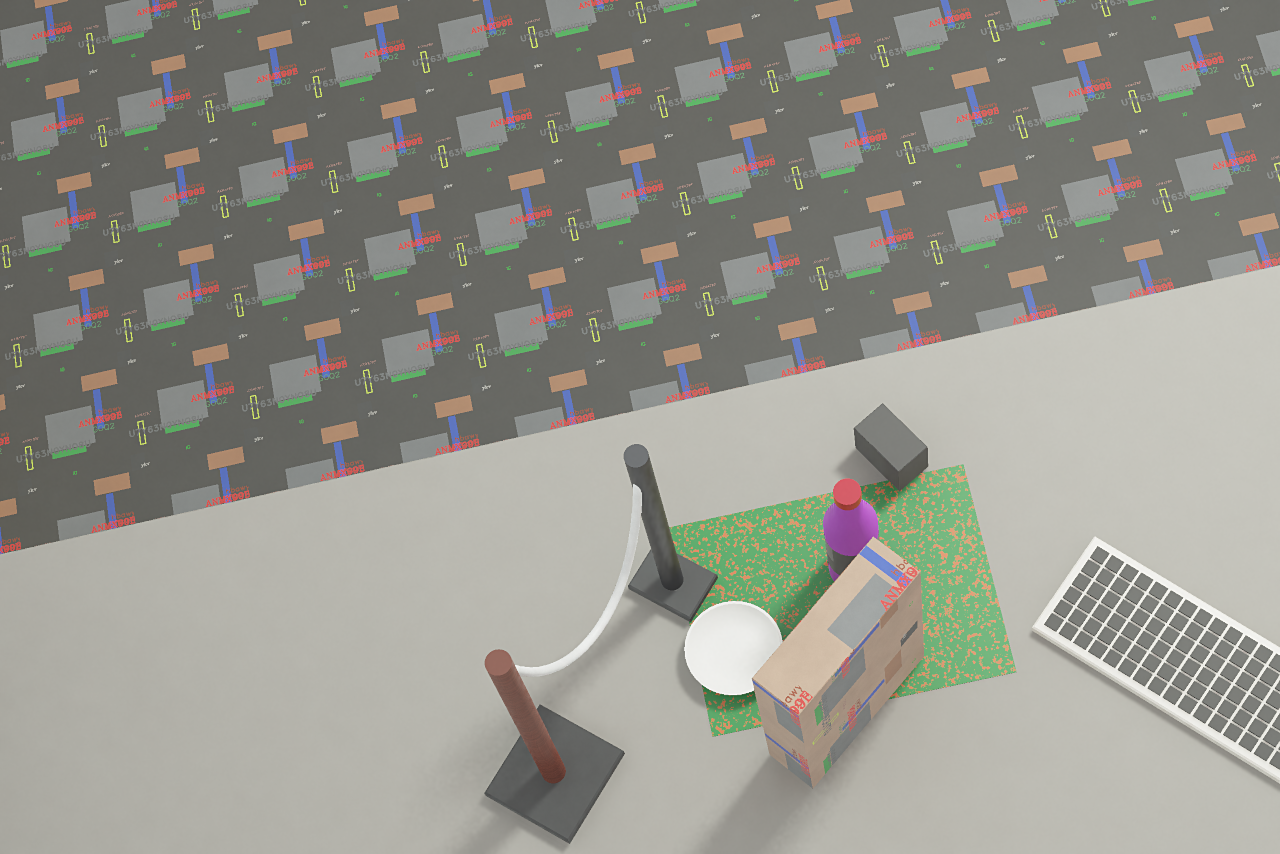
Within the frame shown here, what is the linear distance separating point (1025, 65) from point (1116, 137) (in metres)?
0.190

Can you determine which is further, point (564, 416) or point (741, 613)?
point (564, 416)

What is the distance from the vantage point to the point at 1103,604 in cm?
301.6

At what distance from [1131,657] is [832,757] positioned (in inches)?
13.73

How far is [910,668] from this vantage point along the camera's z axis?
301.0cm

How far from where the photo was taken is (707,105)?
427.8 centimetres

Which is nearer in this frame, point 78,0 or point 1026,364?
point 1026,364

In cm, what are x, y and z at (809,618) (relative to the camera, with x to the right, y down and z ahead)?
(17.3, 19.6, 276.6)

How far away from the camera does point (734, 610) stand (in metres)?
3.059

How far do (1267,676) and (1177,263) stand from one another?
4.079 feet

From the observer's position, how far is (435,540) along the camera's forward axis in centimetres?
314.9

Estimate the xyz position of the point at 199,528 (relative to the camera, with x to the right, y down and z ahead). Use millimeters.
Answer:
(-519, 120, 3188)

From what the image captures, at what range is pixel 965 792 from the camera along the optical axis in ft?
9.725

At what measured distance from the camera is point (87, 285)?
14.023ft

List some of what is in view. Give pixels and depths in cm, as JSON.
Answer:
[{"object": "keyboard", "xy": [1171, 652], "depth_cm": 298.3}, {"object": "box", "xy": [841, 662], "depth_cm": 274.4}]

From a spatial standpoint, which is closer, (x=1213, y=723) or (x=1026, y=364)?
(x=1213, y=723)

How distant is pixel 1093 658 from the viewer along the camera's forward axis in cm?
299.3

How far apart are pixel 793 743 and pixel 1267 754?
20.52 inches
